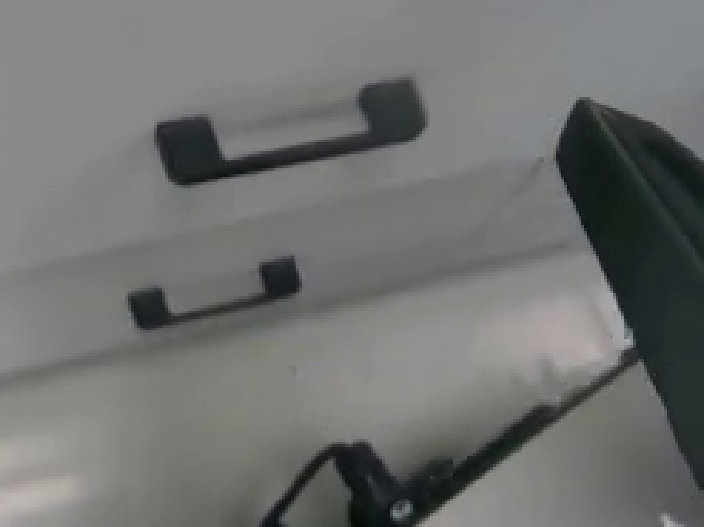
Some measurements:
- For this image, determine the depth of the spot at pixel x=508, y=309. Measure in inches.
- I'd say 32.3 in.
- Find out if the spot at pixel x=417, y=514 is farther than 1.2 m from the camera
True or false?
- False.
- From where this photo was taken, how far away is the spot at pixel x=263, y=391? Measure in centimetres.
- Looks like 76.5 cm.
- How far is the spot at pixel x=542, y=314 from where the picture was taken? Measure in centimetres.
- About 82.3 cm from the camera.
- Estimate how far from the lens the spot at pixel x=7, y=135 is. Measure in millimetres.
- Somewhere near 321 mm.
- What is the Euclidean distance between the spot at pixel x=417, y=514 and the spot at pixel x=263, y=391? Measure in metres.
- Somewhere around 0.253 m.
